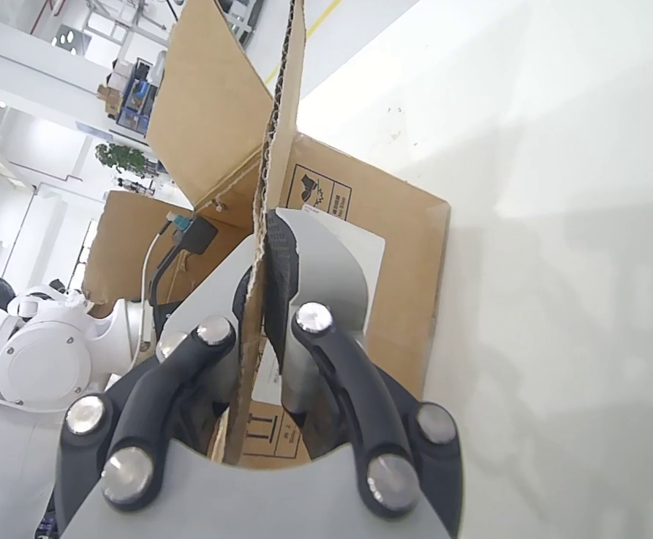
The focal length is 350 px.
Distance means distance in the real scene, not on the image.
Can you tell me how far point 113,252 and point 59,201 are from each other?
25.053 feet

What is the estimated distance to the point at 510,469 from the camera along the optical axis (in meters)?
0.229

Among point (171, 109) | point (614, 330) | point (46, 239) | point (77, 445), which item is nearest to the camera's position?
point (77, 445)

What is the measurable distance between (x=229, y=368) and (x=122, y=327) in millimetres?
285

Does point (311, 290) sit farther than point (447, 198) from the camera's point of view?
No

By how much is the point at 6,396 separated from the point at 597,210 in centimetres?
44.6

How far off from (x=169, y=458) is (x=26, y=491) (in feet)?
1.202

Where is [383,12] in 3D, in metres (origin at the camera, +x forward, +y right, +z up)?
(1.673, 0.290, 1.278)

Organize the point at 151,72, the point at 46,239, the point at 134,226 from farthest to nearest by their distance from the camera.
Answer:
the point at 46,239 → the point at 151,72 → the point at 134,226

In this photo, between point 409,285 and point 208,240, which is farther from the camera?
point 208,240

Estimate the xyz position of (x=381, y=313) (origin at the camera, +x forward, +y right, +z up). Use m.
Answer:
(0.271, 0.038, -0.032)

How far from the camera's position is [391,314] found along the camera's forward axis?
27.5cm

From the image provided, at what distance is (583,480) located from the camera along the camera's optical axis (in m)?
0.198

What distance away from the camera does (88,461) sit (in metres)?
0.059

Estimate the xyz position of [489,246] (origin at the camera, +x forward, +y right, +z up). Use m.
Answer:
(0.275, 0.118, 0.017)

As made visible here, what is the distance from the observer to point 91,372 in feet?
0.945

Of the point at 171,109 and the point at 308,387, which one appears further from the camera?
the point at 171,109

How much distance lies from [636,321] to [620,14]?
195 mm

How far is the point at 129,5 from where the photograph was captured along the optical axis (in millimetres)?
4461

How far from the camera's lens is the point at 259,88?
0.248m

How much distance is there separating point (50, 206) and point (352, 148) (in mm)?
7802

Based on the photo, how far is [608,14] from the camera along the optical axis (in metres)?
0.230

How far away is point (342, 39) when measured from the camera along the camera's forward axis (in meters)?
1.996
